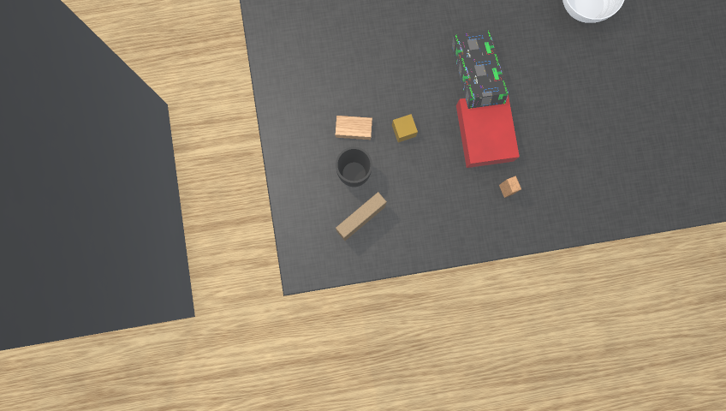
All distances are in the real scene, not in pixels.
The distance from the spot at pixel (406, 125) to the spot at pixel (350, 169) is 4.4 in.
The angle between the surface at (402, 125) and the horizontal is 0 degrees.
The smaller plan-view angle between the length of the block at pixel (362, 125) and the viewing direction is 90 degrees.
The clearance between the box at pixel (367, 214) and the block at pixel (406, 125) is 3.8 in.
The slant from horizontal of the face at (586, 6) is 0 degrees.
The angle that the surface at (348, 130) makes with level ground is 2 degrees.
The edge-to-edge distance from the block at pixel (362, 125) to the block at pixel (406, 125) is 1.3 in.
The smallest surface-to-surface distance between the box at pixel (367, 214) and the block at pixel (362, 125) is 3.7 in.
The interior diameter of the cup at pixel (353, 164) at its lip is 1.9 in.
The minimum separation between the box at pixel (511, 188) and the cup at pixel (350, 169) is 8.0 in.
